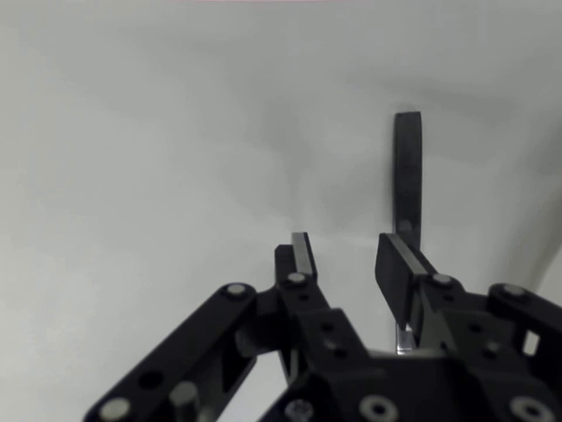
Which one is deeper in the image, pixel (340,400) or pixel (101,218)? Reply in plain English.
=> Out of pixel (101,218) and pixel (340,400), the one further from the camera is pixel (101,218).
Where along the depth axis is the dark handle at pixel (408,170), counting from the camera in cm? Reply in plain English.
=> The distance from the camera to the dark handle at pixel (408,170) is 16.9 cm.
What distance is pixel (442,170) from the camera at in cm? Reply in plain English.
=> From the lens, pixel (442,170) is about 17.2 cm away.
